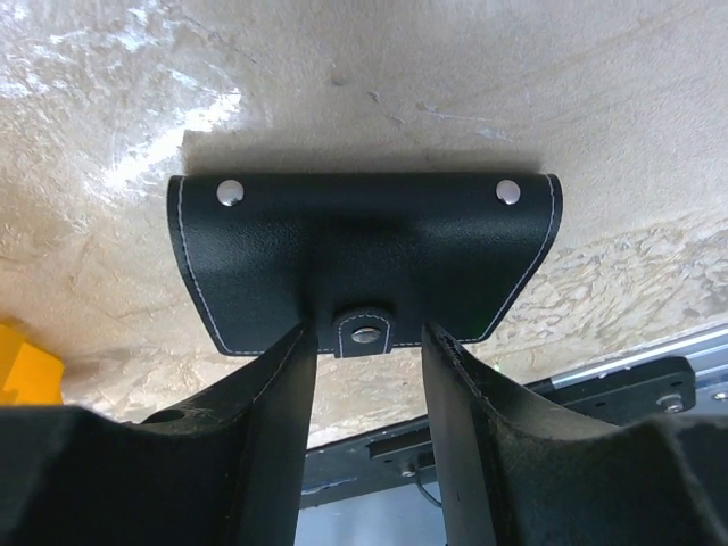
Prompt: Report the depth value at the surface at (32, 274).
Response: 14.7 cm.

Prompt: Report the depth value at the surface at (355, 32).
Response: 9.6 cm.

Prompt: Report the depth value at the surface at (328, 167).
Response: 12.4 cm.

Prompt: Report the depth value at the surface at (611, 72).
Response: 10.9 cm.

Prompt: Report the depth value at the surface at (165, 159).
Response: 11.7 cm.

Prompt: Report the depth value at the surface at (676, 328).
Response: 21.8 cm.

